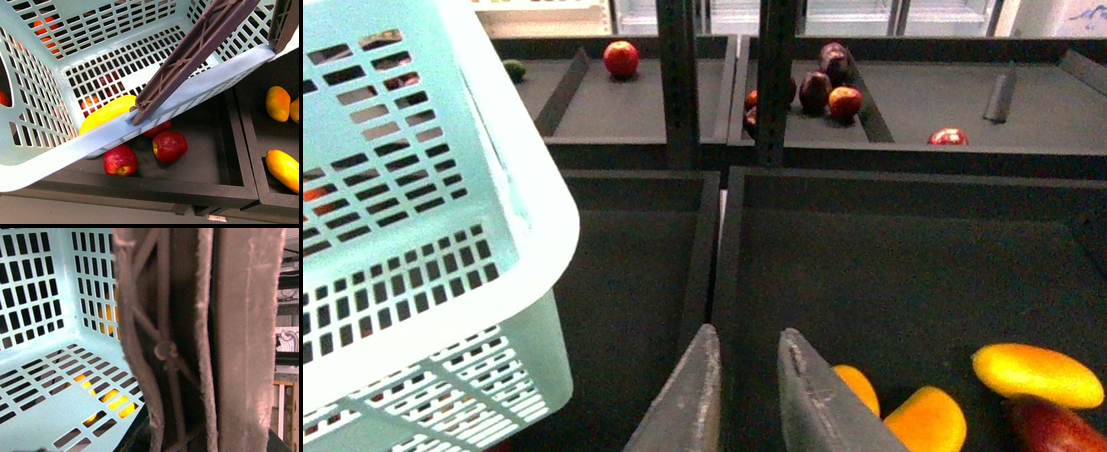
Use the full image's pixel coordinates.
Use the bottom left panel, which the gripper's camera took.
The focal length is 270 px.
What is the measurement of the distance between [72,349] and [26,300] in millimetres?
80

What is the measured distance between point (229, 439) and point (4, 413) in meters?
0.250

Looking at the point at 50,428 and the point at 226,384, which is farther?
the point at 50,428

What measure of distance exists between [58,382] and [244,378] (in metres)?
0.260

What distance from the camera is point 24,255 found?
0.303 meters

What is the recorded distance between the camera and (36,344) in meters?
0.350

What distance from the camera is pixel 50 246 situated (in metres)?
0.320

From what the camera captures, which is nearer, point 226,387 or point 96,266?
point 226,387

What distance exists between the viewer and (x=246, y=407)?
7.2cm

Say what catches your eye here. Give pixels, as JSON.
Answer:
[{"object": "handle", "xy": [237, 304]}]

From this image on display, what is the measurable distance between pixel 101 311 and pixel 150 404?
0.908 feet

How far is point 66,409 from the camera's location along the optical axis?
269 mm

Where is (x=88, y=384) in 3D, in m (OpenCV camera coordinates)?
(-0.065, 0.047, 0.295)

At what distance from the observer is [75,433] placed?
252 mm

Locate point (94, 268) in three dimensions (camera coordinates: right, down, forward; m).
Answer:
(-0.063, -0.083, 0.317)

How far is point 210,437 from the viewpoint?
0.233 ft

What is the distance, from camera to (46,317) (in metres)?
0.351

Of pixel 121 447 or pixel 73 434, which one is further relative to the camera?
pixel 73 434
